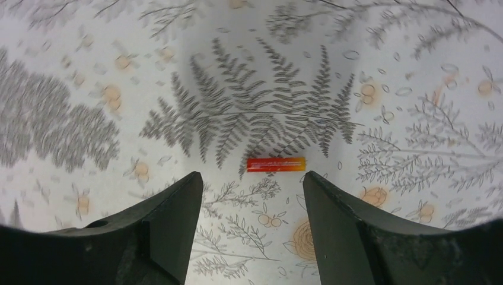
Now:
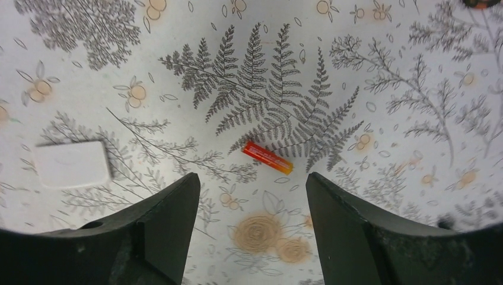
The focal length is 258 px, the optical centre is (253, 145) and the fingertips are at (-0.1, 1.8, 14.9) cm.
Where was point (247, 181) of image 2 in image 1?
[274, 195]
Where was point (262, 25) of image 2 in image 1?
[196, 55]
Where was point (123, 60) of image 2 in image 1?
[116, 151]
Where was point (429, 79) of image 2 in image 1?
out of view
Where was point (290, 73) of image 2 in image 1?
[247, 77]
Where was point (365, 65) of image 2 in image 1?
[315, 20]
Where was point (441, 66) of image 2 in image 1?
out of view
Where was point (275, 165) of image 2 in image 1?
[285, 169]
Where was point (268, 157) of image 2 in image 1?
[274, 164]
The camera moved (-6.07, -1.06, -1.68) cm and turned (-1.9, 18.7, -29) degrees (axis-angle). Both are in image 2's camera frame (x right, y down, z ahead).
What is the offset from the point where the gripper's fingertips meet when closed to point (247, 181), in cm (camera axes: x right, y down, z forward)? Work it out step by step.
In image 1: (274, 195)
Lens distortion: small
Corrected for the turn = (274, 195) rotated by (1.9, -18.7, 29) degrees = (166, 171)
Parallax in x = 166 - 247 = -81 px
Pixels from centre = 166 - 253 = -87 px
Depth = (focal length · move right - pixels from centre · move ahead) / parallax = (258 · (-6.07) - (-87) · (-1.68)) / (-81) = (-1566.06 - 146.16) / (-81) = -1712.22 / (-81) = 21.1 cm
Right of the camera = (x - centre x) · depth / focal length = (247 - 253) · 21.1 / 258 = -0.5 cm
Down from the camera = (y - centre y) · depth / focal length = (181 - 145) · 21.1 / 258 = 2.9 cm
From the fingertips = (right, down, depth) - fingertips = (-0.5, 2.9, 21.1) - (-0.1, 1.8, 14.9) = (-0.4, 1.1, 6.2) cm
Between the fingers? no
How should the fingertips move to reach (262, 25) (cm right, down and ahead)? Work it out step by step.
In image 1: (196, 55)
Lens distortion: small
Corrected for the turn = (196, 55) rotated by (1.9, -18.7, 29) degrees = (163, -5)
Parallax in x = 163 - 262 = -99 px
Pixels from centre = 163 - 253 = -90 px
Depth = (focal length · move right - pixels from centre · move ahead) / parallax = (258 · (-6.07) - (-90) · (-1.68)) / (-99) = (-1566.06 - 151.2) / (-99) = -1717.26 / (-99) = 17.3 cm
Right of the camera = (x - centre x) · depth / focal length = (262 - 253) · 17.3 / 258 = 0.6 cm
Down from the camera = (y - centre y) · depth / focal length = (25 - 145) · 17.3 / 258 = -8.0 cm
From the fingertips = (right, down, depth) - fingertips = (0.6, -8.0, 17.3) - (-0.1, 1.8, 14.9) = (0.7, -9.8, 2.4) cm
Between the fingers? no
